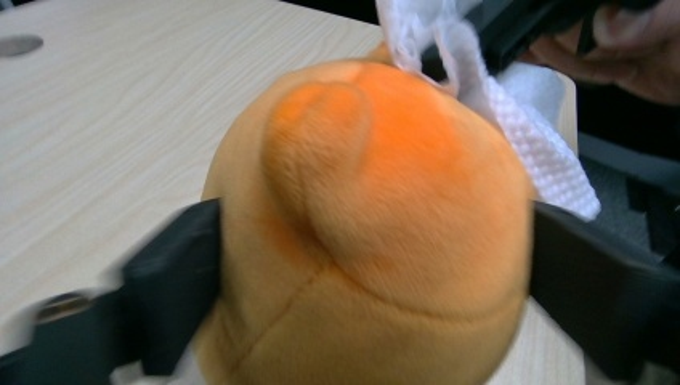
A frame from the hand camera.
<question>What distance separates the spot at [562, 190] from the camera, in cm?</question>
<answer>10.6 cm</answer>
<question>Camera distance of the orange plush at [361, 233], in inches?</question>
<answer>2.6 in</answer>
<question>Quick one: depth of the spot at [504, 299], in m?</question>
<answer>0.072 m</answer>
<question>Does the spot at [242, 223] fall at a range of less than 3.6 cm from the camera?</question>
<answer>No</answer>
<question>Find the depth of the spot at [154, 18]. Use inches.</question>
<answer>15.7 in</answer>
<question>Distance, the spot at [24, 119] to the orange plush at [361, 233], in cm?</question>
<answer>32.3 cm</answer>
